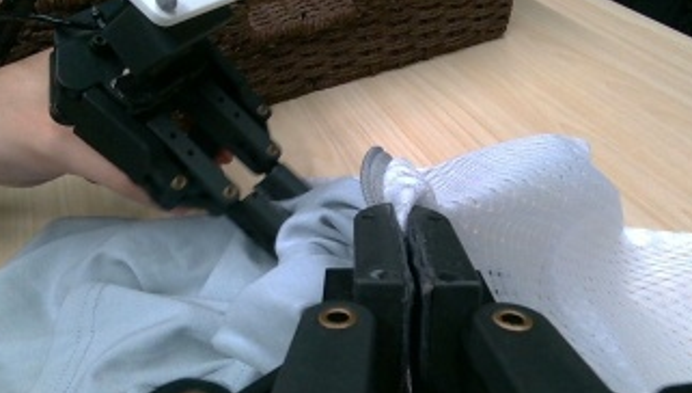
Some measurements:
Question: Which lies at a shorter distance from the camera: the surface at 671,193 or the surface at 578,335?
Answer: the surface at 578,335

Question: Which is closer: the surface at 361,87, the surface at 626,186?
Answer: the surface at 626,186

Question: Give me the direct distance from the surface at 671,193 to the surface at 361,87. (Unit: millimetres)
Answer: 231 millimetres

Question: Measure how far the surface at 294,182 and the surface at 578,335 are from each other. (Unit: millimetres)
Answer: 154 millimetres

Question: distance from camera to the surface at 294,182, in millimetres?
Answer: 245 millimetres

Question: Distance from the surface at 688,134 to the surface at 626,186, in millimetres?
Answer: 77 millimetres

